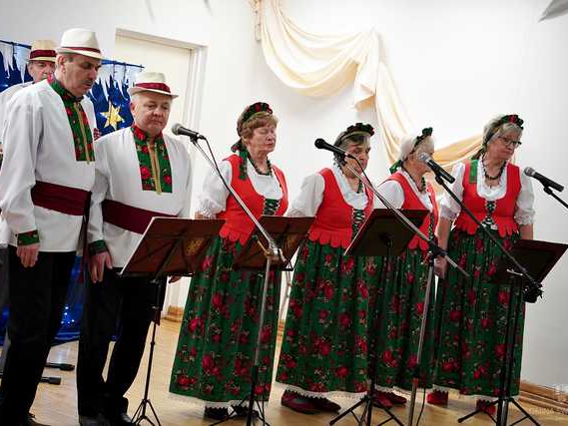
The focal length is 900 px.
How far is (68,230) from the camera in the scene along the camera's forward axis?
146 inches

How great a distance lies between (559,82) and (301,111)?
8.20 ft

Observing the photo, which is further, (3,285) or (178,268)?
(3,285)

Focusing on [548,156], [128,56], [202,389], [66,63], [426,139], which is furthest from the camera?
[128,56]

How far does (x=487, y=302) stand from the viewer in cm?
577

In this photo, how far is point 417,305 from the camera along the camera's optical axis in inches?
223

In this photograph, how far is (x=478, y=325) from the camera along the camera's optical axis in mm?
5779

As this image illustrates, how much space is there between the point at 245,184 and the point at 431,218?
1.46 meters

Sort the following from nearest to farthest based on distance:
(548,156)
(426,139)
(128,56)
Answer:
1. (426,139)
2. (548,156)
3. (128,56)

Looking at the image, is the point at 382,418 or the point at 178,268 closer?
the point at 178,268

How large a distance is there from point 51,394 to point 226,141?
12.8 feet

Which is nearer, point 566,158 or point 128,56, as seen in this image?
point 566,158

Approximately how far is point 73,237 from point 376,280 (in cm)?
229

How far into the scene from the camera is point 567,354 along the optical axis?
6.43 metres

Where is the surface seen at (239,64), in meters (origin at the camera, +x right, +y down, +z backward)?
(-0.42, -1.39, -8.35)

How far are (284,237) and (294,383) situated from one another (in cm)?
132

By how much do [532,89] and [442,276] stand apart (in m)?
1.84

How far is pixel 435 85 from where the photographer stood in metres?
7.34

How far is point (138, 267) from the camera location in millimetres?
3728

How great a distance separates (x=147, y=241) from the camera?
3.63 m

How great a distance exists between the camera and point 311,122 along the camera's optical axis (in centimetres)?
820

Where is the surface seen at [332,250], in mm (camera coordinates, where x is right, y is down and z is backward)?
(286, 221, -5234)

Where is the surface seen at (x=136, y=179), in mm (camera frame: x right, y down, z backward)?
(-666, -153, -4028)
